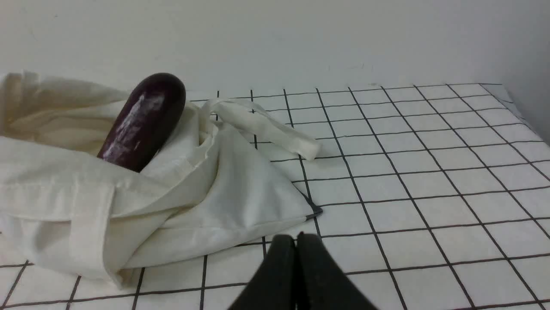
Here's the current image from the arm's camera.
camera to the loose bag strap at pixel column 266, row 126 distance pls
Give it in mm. ~468mm.
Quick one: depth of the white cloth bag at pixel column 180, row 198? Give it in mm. ~304mm.
